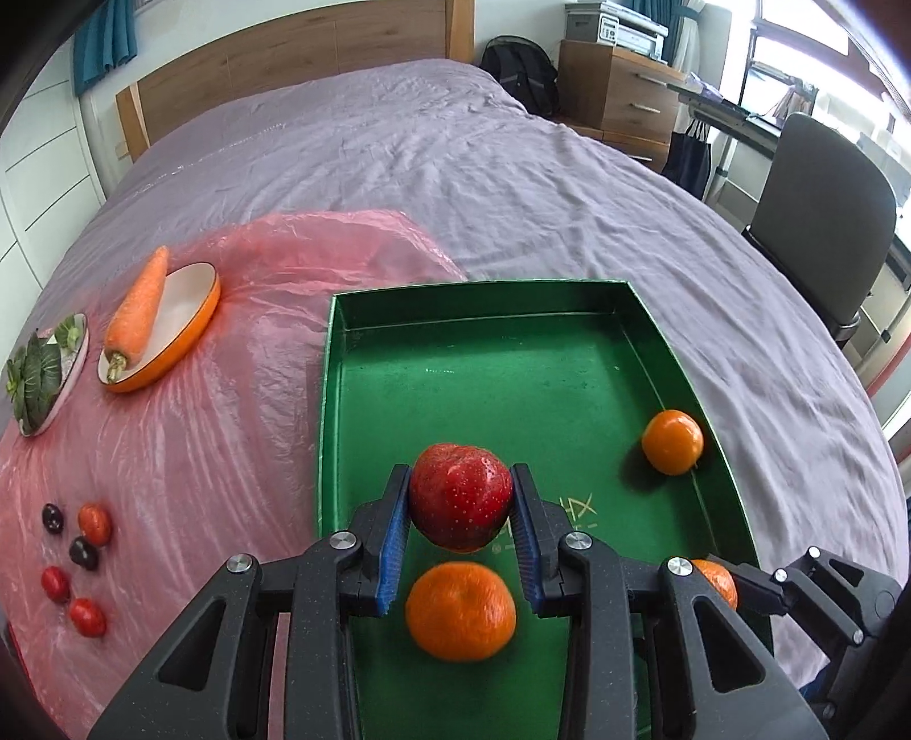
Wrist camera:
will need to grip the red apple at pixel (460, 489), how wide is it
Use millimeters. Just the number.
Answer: 31
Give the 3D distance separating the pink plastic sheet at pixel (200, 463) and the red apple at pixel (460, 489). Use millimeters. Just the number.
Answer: 180
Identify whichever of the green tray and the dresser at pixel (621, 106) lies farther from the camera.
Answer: dresser
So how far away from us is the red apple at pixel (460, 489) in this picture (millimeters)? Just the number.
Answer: 95
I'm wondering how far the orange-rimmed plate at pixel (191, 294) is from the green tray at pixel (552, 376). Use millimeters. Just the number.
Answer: 348
